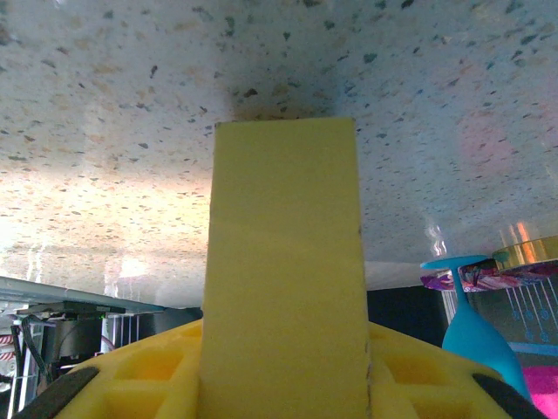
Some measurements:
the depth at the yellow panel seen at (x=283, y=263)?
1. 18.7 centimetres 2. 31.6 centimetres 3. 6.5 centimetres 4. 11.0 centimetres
3
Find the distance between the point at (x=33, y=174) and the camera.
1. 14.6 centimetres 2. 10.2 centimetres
2
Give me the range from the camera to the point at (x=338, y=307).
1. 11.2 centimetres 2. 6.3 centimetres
2
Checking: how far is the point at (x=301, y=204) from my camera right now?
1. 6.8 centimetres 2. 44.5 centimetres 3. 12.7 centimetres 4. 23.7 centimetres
1
